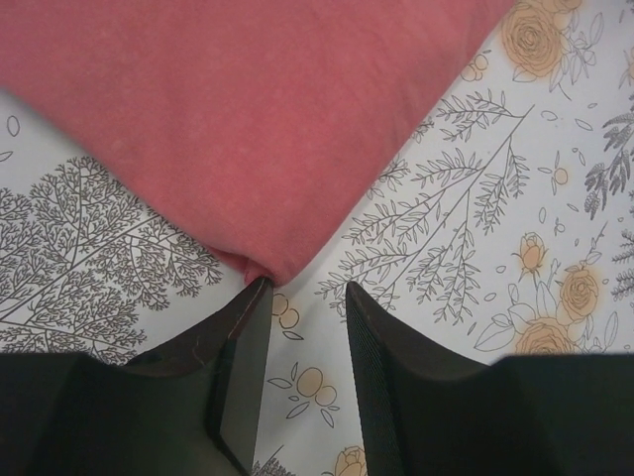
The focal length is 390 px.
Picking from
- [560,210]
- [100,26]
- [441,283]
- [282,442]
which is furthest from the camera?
[560,210]

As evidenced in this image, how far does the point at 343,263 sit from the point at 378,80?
3.03 inches

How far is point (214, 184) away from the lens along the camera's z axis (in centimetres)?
13.8

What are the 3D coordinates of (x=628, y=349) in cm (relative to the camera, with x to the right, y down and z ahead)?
(18.2, 6.1, 21.9)

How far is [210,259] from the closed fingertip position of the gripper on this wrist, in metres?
0.04

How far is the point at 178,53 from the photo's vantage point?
0.14 metres

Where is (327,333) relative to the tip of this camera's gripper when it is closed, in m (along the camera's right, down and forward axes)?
(0.009, 0.022, 0.021)

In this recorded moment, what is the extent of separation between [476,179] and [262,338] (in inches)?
5.41

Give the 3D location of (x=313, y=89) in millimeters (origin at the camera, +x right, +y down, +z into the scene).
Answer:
(2, -57, 147)

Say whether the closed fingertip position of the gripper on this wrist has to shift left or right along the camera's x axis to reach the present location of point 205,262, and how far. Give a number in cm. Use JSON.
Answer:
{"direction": "left", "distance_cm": 4.1}

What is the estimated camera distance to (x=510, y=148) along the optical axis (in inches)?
7.93

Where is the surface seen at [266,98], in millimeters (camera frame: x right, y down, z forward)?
(-16, -53, 144)

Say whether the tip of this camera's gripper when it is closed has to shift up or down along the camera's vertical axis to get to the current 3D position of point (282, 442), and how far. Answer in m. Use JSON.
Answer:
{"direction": "down", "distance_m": 0.067}

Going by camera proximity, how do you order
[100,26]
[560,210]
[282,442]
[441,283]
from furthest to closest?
[560,210] → [441,283] → [282,442] → [100,26]

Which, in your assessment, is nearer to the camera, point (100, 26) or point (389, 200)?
point (100, 26)

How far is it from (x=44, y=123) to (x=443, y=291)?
0.18 metres

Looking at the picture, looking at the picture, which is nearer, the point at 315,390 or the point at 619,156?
the point at 315,390

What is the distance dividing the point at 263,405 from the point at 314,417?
0.02 meters

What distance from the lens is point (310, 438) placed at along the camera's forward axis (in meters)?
0.17

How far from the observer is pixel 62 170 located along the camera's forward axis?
0.474 ft

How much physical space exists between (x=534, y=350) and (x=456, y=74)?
144 millimetres

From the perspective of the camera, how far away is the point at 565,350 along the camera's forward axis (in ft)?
0.68

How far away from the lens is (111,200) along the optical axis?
149 mm

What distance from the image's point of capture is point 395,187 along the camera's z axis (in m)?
0.18

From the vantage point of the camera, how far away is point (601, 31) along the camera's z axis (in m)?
0.22

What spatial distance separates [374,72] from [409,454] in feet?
0.45

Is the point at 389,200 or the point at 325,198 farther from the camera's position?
the point at 389,200
